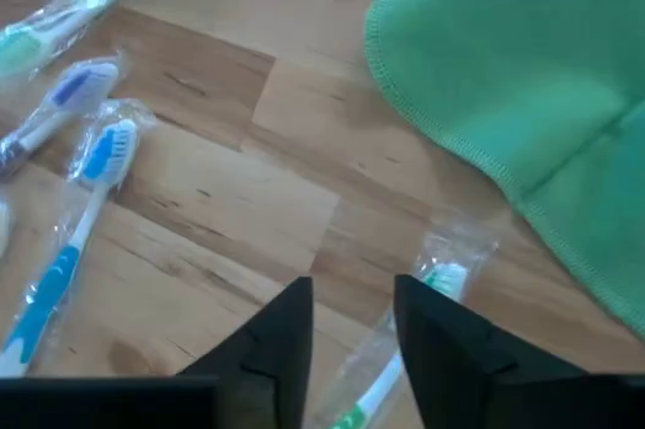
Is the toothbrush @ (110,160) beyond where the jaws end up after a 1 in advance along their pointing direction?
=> Yep
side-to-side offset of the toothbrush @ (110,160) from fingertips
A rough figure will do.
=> Left: 4 in
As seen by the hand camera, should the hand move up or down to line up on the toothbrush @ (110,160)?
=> Up
